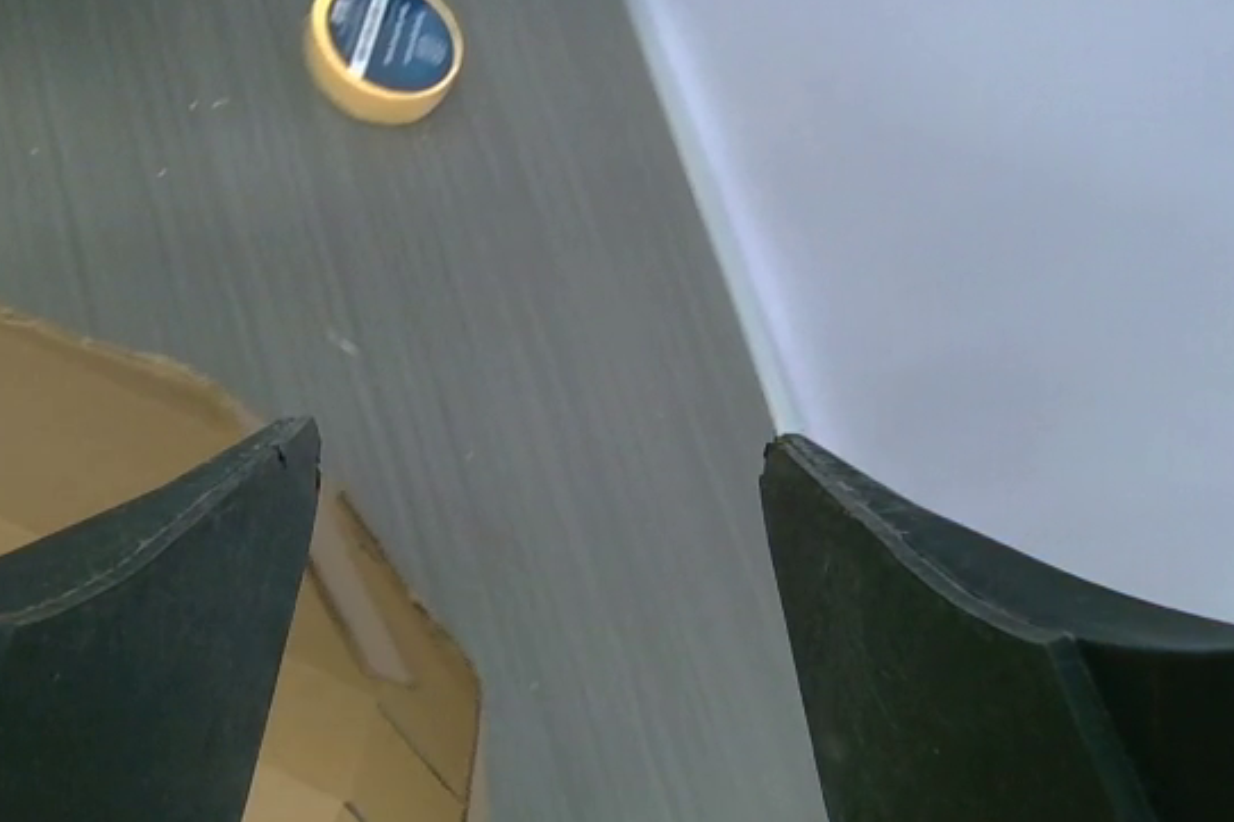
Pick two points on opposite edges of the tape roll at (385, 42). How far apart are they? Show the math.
Real size ≈ 11.0 cm
Edge pixels: (323, 91), (437, 1)
Apparent size = √((437 − 323)² + (91 − 1)²) = 145 px
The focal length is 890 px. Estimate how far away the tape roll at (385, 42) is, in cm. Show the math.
Distance from the camera = focal length × real size / apparent size = 890 × 11.0 / 145 = 67.5 cm
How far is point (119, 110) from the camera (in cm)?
57.3
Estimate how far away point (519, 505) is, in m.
0.607
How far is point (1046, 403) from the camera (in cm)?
56.4
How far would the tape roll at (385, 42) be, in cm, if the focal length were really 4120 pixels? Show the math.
Distance from the camera = focal length × real size / apparent size = 4120 × 11.0 / 145 = 312.6 cm
